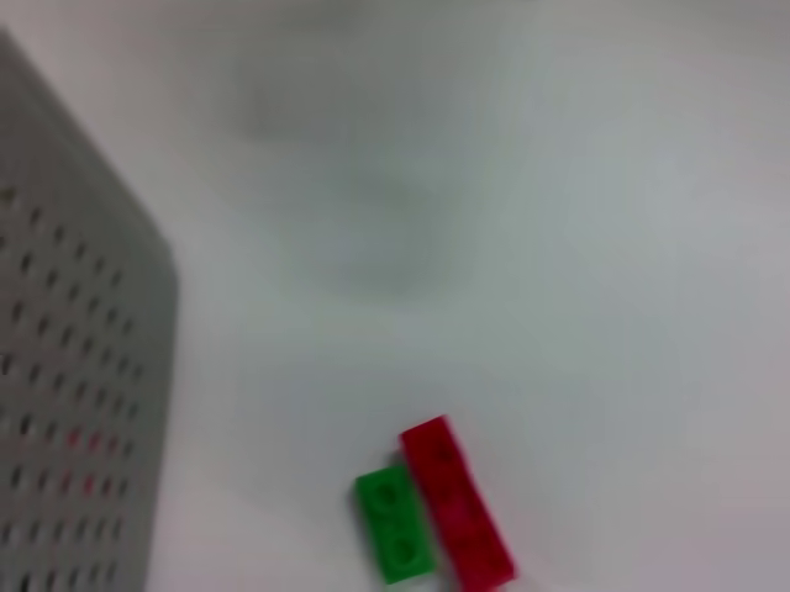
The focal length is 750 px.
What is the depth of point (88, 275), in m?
0.17
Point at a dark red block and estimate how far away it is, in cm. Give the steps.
Pixel: (473, 543)
Edge pixels: (433, 517), (480, 496)
Size in the image = √((480 − 433)² + (517 − 496)²) = 51 px
Real size ≈ 1.4 cm
Distance = focal length × real size / size in the image = 750 × 1.4 / 51 = 20.6 cm
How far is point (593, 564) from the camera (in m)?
0.21
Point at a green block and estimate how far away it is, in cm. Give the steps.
Pixel: (385, 492)
Edge pixels: (369, 532), (420, 516)
Size in the image = √((420 − 369)² + (532 − 516)²) = 53 px
Real size ≈ 1.5 cm
Distance = focal length × real size / size in the image = 750 × 1.5 / 53 = 21.2 cm
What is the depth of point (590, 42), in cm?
26.3
